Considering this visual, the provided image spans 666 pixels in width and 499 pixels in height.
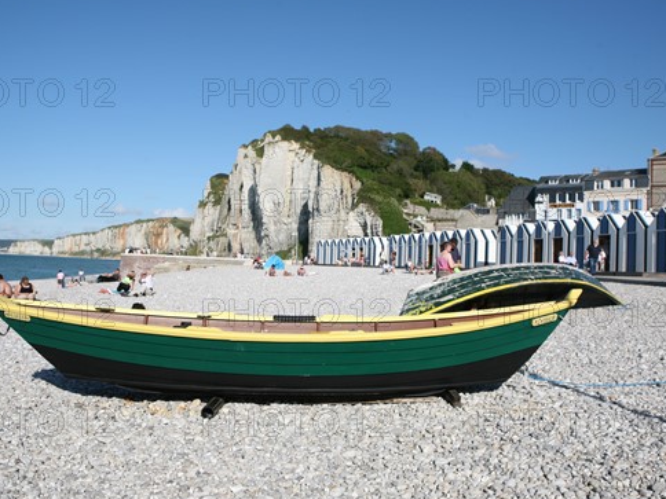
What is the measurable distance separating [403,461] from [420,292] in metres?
6.50

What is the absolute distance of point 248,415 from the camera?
28.0 ft

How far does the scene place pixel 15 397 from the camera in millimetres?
9440

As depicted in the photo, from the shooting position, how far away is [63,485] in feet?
20.6

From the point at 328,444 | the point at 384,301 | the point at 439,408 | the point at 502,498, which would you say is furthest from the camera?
the point at 384,301

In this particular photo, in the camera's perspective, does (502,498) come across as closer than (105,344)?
Yes

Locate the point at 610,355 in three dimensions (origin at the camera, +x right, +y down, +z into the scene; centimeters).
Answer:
(541, 207, 1147)

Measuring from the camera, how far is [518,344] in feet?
29.2

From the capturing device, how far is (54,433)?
7.85m

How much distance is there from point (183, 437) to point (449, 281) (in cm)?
677

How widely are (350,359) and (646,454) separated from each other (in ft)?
12.3

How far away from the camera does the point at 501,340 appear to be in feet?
28.7

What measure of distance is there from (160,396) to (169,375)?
983 mm

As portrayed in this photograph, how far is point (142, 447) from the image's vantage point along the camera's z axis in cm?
737

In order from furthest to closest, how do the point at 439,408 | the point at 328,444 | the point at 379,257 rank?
the point at 379,257, the point at 439,408, the point at 328,444

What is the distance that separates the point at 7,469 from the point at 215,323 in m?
3.60

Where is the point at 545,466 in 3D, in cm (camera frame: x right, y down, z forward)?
(230, 235, 637)

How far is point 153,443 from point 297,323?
9.72 feet

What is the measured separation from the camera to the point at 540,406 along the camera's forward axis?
8.55 metres

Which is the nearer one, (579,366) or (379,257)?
(579,366)

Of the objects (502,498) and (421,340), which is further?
(421,340)

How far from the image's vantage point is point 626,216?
30.5 meters

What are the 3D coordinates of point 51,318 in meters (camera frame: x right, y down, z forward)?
(-4.20, 1.03, 8.84)
